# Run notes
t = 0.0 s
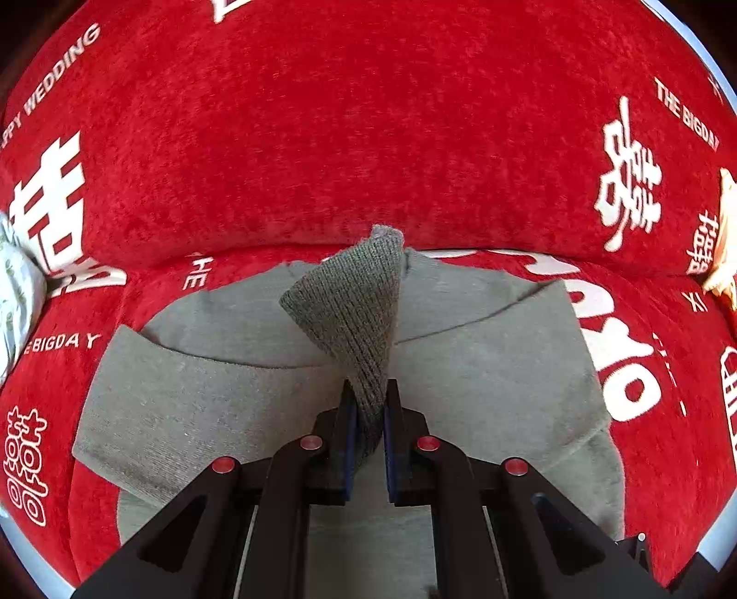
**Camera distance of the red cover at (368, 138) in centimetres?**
20.3 cm

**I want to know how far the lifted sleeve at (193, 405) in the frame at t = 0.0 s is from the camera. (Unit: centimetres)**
17.7 cm

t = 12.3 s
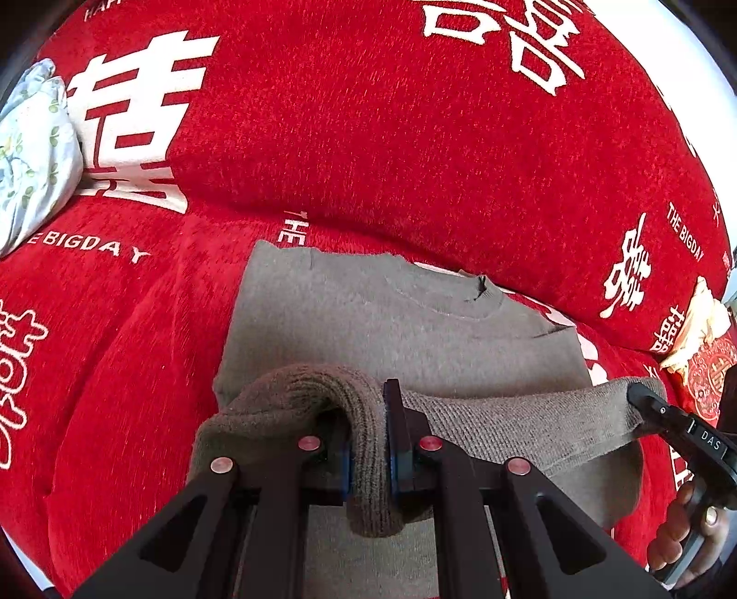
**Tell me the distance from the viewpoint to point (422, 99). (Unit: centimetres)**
23.3 cm

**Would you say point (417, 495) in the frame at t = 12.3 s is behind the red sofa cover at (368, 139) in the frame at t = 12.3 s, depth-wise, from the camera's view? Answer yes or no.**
no

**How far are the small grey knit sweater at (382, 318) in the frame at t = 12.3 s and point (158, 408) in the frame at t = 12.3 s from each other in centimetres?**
20.5 cm

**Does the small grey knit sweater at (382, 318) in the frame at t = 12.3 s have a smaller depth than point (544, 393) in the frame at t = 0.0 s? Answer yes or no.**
no

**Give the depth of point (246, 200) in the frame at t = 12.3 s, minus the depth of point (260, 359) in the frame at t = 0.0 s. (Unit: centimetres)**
9.0 cm

